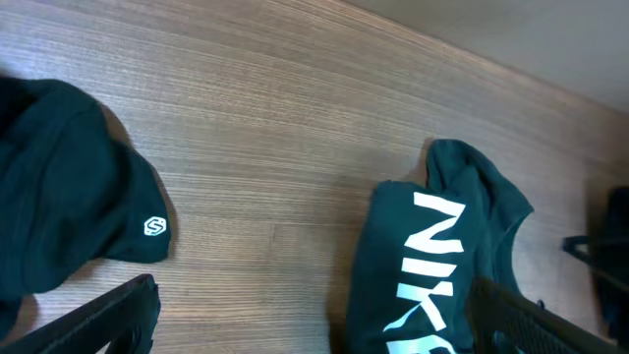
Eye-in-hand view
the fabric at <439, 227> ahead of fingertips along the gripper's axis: 219 mm.
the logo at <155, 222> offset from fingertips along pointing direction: 164 mm.
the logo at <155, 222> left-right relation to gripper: Left.
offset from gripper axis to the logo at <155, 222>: 140 mm left, 87 mm down.
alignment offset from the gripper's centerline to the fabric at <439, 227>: 137 mm right, 130 mm down.
